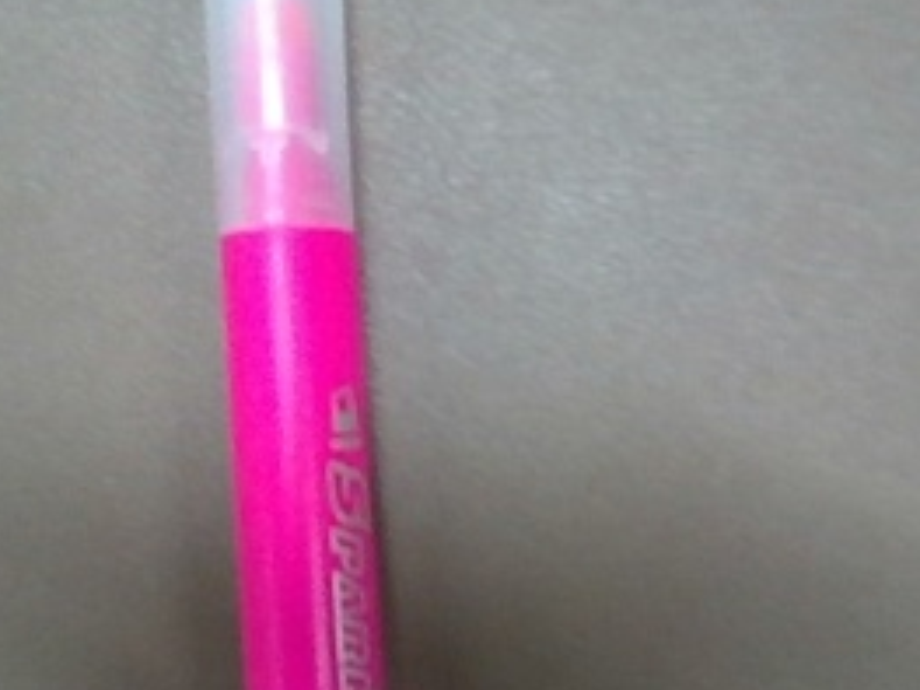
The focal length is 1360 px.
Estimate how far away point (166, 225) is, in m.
0.150
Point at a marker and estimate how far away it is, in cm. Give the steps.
Pixel: (313, 576)
Edge pixels: (232, 497), (375, 489)
Size in pixels = sqrt((375 - 232)^2 + (497 - 489)^2) = 143 px
Actual size ≈ 1.5 cm
Distance from the camera = focal length * actual size / size in pixels = 1360 * 1.5 / 143 = 14.3 cm
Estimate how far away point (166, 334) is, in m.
0.151
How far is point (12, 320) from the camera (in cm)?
15.1
